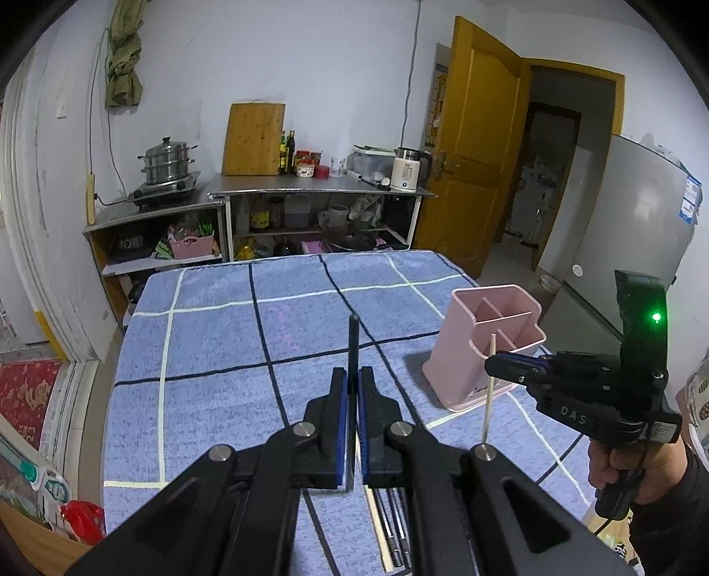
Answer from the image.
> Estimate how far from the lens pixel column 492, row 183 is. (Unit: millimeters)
1642 mm
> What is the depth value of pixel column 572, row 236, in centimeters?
213.2 cm
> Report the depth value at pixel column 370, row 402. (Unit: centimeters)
9.6 cm
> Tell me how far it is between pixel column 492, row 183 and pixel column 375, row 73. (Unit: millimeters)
1110 mm
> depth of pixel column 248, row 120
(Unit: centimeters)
118.1 cm
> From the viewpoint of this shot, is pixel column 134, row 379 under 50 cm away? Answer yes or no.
yes
